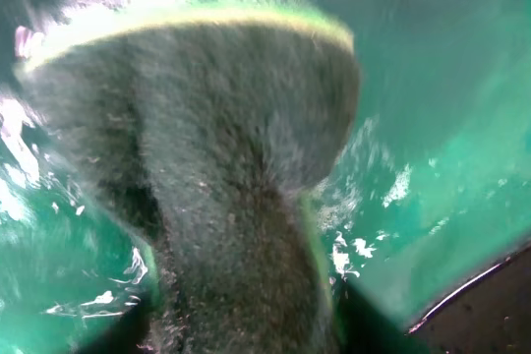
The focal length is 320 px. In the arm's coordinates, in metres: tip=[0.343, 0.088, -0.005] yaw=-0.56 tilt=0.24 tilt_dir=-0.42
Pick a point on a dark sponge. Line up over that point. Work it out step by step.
Dark sponge: at (224, 177)
Where the gripper would land: (247, 280)
Offset right in the picture ≈ -0.007 m
Offset up in the picture ≈ 0.040 m
Picture right, in the arm's axes = (cos(yaw), sin(yaw)) = (cos(-0.56), sin(-0.56)) = (0.847, -0.531)
Picture up, in the arm's axes = (-sin(yaw), cos(yaw)) = (0.531, 0.847)
Move = offset right × picture right + offset up × picture up = -0.007 × (0.847, -0.531) + 0.040 × (0.531, 0.847) = (0.015, 0.038) m
Target = tip + move = (0.343, 0.088) + (0.015, 0.038) = (0.358, 0.126) m
Distance to move = √(0.015² + 0.038²) = 0.041 m
Lined up before moving (within 0.02 m)? 0.041 ≥ 0.02, so no
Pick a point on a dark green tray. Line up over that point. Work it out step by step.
Dark green tray: at (450, 118)
Where the gripper would land: (247, 280)
Offset right in the picture ≈ 0.061 m
Offset up in the picture ≈ 0.048 m
Picture right, in the arm's axes = (cos(yaw), sin(yaw)) = (cos(-0.56), sin(-0.56)) = (0.847, -0.531)
Picture up, in the arm's axes = (-sin(yaw), cos(yaw)) = (0.531, 0.847)
Move = offset right × picture right + offset up × picture up = 0.061 × (0.847, -0.531) + 0.048 × (0.531, 0.847) = (0.077, 0.008) m
Target = tip + move = (0.343, 0.088) + (0.077, 0.008) = (0.420, 0.096) m
Distance to move = √(0.077² + 0.008²) = 0.077 m
Lined up before moving (within 0.02 m)? 0.077 ≥ 0.02, so no
